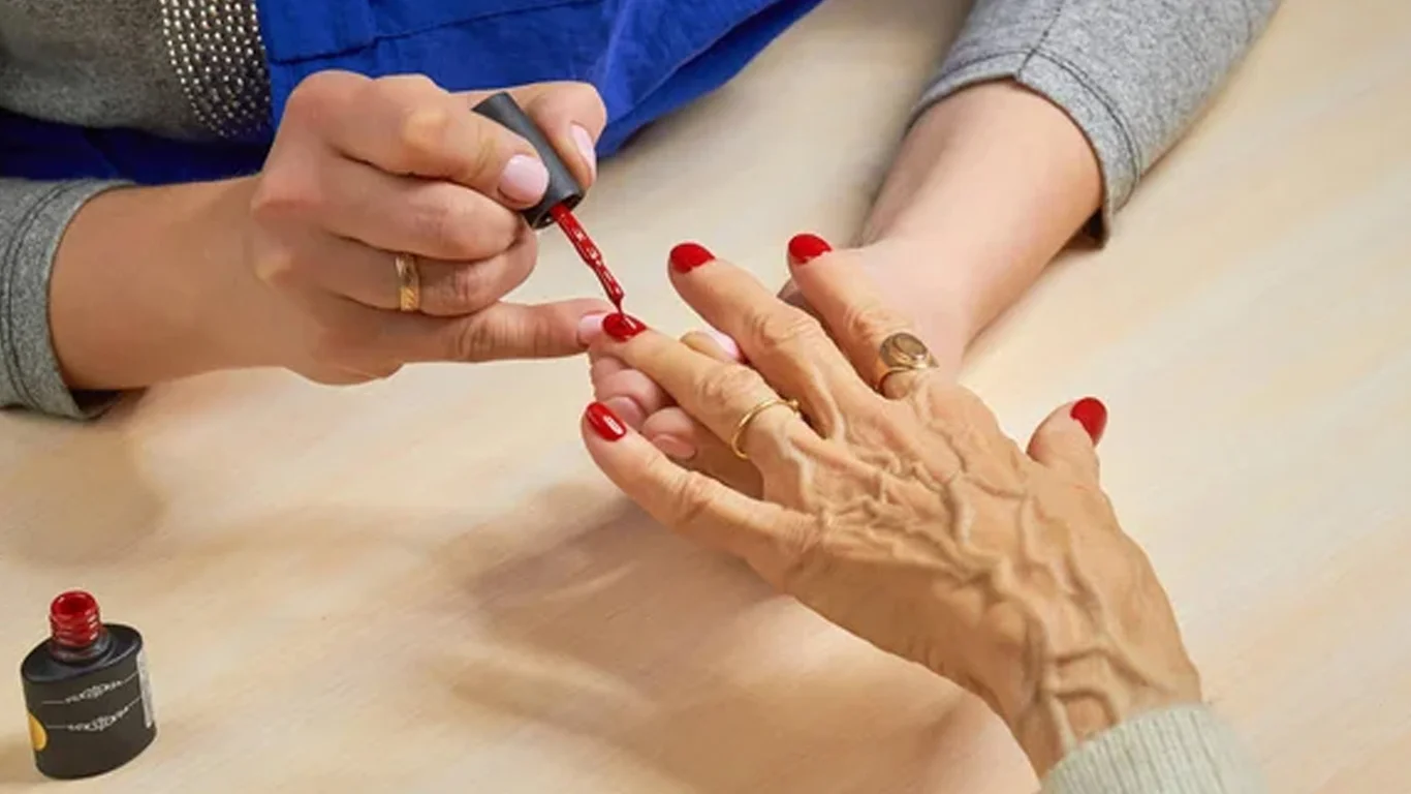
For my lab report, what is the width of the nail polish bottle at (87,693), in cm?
That'd be about 3.3 centimetres.

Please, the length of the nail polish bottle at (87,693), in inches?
Approximately 1.9 inches.

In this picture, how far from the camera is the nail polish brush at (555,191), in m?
That's 0.730 metres.

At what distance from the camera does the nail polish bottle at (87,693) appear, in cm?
About 68.8 centimetres.

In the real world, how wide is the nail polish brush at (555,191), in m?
I'd say 0.017 metres.

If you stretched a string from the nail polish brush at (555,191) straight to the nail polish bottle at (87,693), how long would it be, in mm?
186 millimetres or so.

